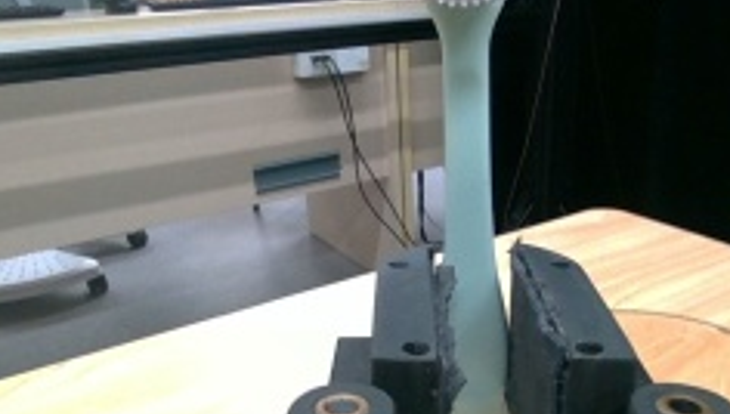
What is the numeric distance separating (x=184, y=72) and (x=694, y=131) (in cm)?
102.5

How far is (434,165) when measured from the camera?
169.9 cm

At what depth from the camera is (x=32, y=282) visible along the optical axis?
174.7cm

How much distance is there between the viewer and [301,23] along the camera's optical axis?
1.219 m

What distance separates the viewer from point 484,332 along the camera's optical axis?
102 millimetres

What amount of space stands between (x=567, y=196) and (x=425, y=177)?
1.397ft

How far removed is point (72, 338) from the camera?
1637 millimetres

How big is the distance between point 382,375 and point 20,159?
1368mm

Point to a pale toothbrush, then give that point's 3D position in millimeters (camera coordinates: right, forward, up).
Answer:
(477, 205), at (17, 102, 0)

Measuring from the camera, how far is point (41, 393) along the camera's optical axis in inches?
13.57

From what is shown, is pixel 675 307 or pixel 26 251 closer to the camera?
pixel 675 307

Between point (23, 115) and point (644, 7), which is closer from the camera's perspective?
point (23, 115)

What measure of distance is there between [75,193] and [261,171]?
0.378m

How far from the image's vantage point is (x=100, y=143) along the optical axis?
1.342 meters

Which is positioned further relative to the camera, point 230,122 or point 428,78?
point 428,78

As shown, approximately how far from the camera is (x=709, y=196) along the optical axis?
1.312 metres

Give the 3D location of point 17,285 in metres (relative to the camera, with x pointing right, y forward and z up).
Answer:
(-0.875, 1.734, -0.202)

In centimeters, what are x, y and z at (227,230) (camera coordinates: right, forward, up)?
(-45.5, 228.5, -8.2)
